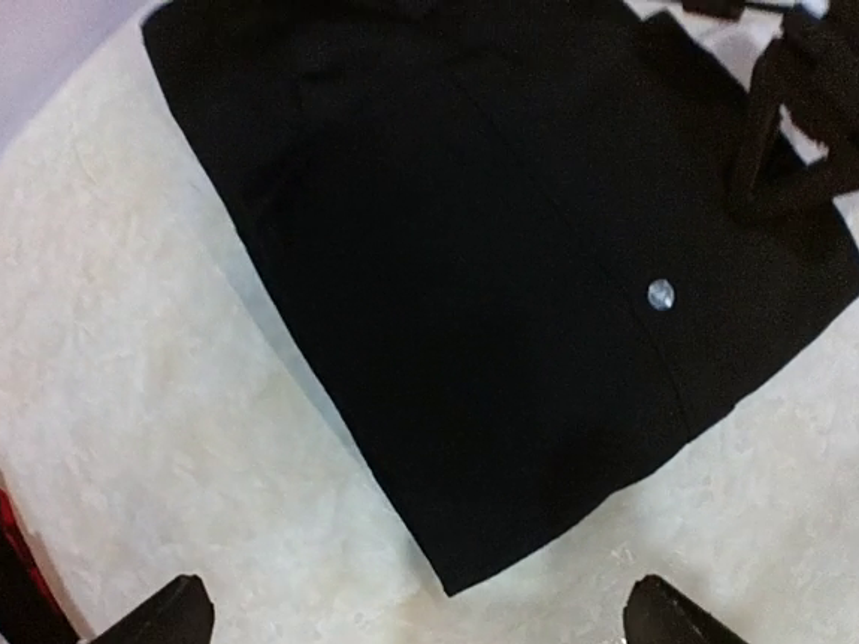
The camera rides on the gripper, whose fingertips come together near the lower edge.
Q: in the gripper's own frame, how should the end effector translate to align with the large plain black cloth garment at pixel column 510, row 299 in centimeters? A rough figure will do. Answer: right: 4cm, up: 2cm
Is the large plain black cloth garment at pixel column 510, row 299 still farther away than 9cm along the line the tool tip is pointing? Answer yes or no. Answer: yes
